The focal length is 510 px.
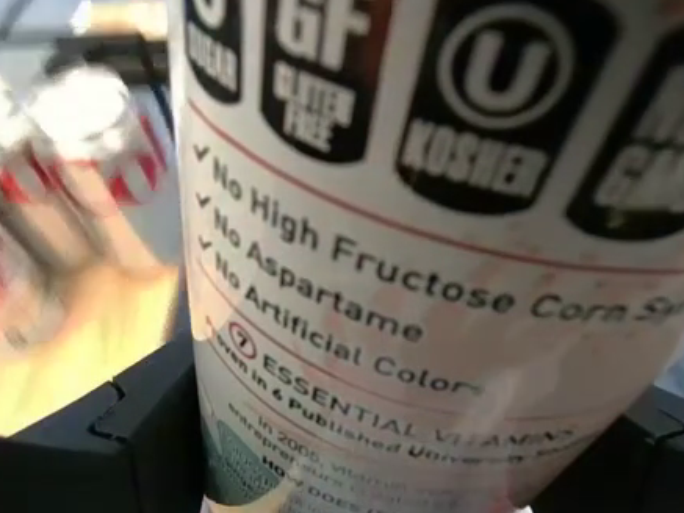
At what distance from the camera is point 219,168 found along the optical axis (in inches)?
1.81

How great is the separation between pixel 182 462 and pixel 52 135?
0.257m

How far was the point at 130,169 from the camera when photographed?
281 millimetres

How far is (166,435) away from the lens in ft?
0.226

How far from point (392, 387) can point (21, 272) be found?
0.294 metres

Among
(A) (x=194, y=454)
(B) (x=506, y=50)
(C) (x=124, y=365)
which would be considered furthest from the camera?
(C) (x=124, y=365)

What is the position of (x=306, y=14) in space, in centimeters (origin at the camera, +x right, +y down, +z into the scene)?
(-0.2, -1.6, 3.4)

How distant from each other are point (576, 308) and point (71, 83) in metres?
0.308

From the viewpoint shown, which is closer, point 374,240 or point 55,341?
point 374,240

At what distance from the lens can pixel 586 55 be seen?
31mm

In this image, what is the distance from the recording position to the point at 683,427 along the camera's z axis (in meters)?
0.063

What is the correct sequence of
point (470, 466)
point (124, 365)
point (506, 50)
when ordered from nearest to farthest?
point (506, 50)
point (470, 466)
point (124, 365)

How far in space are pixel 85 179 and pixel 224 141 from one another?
10.68 inches

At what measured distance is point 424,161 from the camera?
37 mm

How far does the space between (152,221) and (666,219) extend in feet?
1.030

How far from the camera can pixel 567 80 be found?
32mm

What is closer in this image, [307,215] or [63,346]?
[307,215]

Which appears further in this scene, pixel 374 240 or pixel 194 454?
pixel 194 454

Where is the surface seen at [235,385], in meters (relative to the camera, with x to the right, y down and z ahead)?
(-0.013, 0.016, 0.062)

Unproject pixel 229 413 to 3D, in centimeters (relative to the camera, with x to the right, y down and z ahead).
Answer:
(-1.5, 2.1, 6.6)

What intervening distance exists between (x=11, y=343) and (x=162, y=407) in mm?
303

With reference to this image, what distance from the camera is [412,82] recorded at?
0.034 metres

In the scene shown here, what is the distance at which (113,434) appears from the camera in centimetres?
5.8
